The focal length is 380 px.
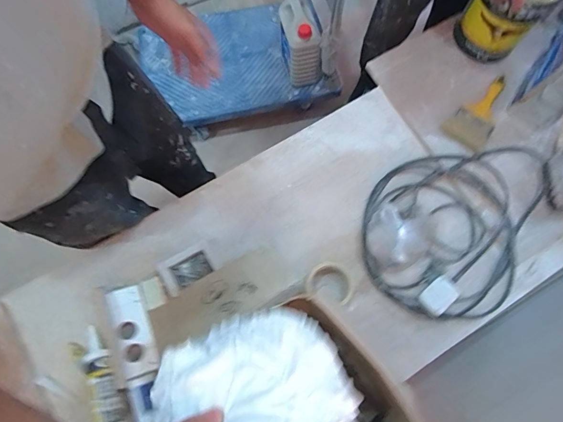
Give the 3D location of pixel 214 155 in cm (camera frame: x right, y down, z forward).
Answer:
(-24.6, -20.6, 141.5)

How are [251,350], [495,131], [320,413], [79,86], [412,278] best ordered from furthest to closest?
[495,131]
[412,278]
[79,86]
[251,350]
[320,413]

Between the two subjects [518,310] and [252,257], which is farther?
[518,310]

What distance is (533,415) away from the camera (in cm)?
113.1

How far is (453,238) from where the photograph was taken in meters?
0.844

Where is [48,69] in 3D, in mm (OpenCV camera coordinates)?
(-206, -125, 344)

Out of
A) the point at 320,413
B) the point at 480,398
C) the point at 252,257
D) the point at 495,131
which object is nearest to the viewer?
the point at 320,413

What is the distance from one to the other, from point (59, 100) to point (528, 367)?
57.31 inches

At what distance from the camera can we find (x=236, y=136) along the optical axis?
4.711ft

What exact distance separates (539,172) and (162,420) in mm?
907

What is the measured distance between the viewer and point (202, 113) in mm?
1357

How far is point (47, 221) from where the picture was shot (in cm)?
61.7

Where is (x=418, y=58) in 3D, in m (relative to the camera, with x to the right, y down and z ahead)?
(0.354, -0.391, 0.952)

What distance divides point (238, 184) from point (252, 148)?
57.6 cm

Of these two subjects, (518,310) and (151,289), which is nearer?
(151,289)

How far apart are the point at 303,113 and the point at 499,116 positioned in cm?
70.8

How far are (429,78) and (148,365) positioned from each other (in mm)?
934

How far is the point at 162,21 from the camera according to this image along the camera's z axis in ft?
1.800

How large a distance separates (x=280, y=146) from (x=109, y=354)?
581 millimetres

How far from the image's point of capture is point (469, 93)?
912mm

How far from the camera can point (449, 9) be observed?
2.888 ft

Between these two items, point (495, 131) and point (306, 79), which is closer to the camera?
point (495, 131)

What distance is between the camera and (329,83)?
132.0cm
